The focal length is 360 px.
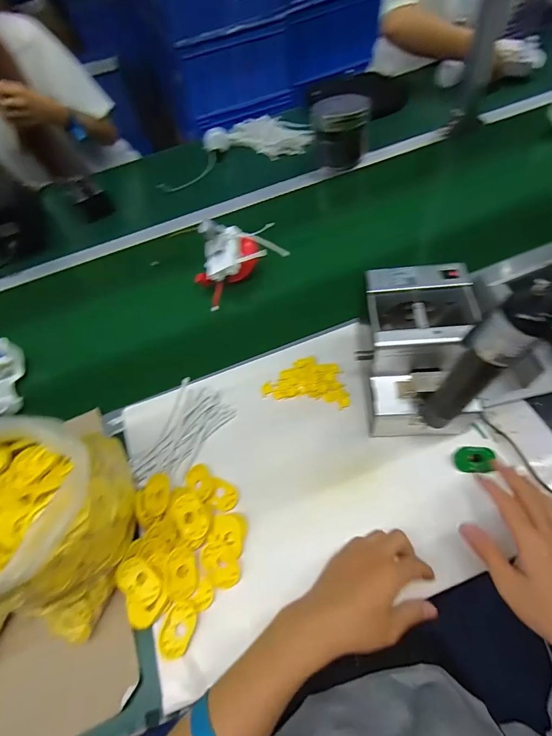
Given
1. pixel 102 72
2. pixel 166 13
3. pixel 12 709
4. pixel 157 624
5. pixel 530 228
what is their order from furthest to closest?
1. pixel 102 72
2. pixel 166 13
3. pixel 530 228
4. pixel 12 709
5. pixel 157 624

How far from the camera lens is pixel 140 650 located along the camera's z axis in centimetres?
40.3

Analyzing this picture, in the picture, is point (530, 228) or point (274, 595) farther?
point (530, 228)

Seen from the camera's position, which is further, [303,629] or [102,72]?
[102,72]

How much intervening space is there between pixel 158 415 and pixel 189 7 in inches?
73.53

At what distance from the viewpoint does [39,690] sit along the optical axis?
1.596ft

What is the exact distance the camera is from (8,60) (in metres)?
0.881

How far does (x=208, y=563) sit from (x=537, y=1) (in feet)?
5.254

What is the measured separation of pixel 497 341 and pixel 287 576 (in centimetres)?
36.5

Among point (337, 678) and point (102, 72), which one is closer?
point (337, 678)

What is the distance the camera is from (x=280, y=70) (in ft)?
5.013

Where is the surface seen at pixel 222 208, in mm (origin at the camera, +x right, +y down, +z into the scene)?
(-135, -400, 899)

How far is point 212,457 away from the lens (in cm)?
50.7

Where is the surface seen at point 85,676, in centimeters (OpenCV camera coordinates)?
(-28.8, 46.6, 54.0)

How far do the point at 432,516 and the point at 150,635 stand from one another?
0.362 m

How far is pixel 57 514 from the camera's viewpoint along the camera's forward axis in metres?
0.318

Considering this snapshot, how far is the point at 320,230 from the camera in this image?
94.5 centimetres

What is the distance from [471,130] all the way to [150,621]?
3.743 feet

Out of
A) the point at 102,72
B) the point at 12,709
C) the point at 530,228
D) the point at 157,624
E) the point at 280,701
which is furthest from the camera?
the point at 102,72

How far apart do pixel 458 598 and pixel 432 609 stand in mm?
201

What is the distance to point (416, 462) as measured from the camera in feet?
1.536

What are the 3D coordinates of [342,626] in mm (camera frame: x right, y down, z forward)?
(63, 242, 335)

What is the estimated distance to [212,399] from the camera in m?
0.548
